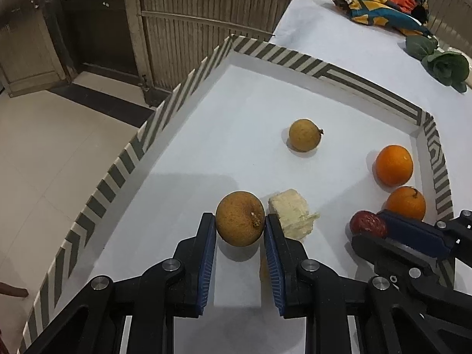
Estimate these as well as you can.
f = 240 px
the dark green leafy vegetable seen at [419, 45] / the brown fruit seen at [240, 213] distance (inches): 19
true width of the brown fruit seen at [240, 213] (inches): 1
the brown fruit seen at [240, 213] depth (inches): 4
